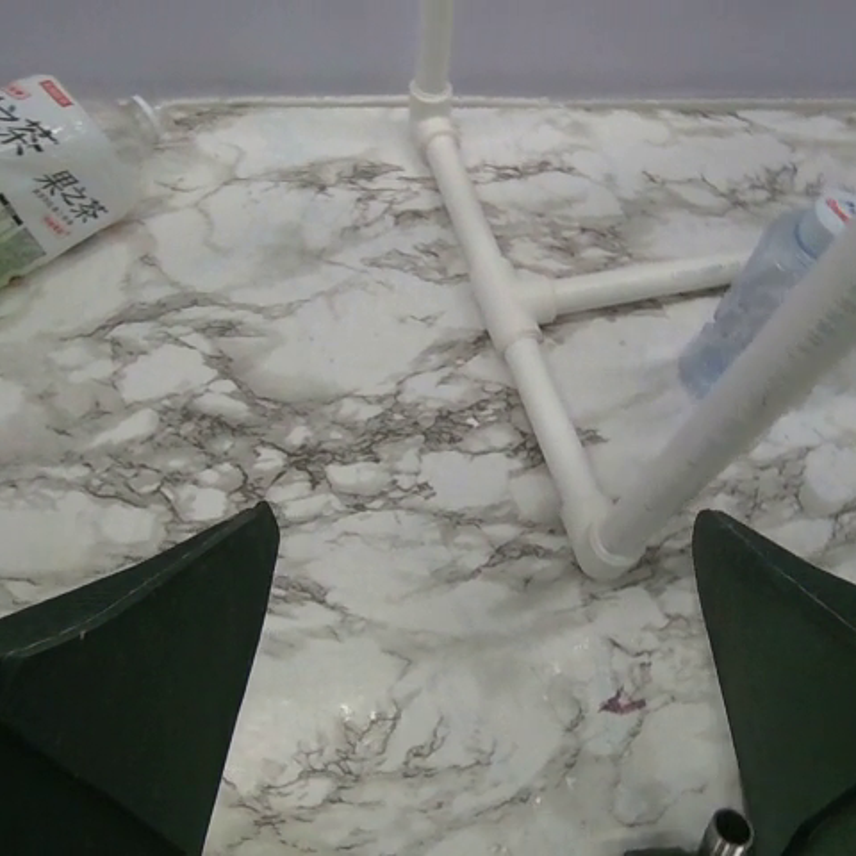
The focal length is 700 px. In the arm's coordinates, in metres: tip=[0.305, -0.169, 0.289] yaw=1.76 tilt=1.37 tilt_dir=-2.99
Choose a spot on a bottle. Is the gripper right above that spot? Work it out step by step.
Bottle: at (40, 170)
Going straight down, the gripper lands at: (425, 703)
Offset right in the image ≈ -0.261 m
Offset up in the image ≈ 0.298 m
Image right, in the arm's axes = (cos(yaw), sin(yaw)) = (cos(1.76), sin(1.76)) = (-0.188, 0.982)
Image up, in the arm's axes = (-sin(yaw), cos(yaw)) = (-0.982, -0.188)
Move = offset right × image right + offset up × image up = -0.261 × (-0.188, 0.982) + 0.298 × (-0.982, -0.188) = (-0.244, -0.312) m
Goal = tip + move = (0.305, -0.169) + (-0.244, -0.312) = (0.061, -0.481) m
Length of the move = √((-0.244)² + (-0.312)²) = 0.396 m
Lined up (within 0.02 m)? 0.396 ≥ 0.02, so no
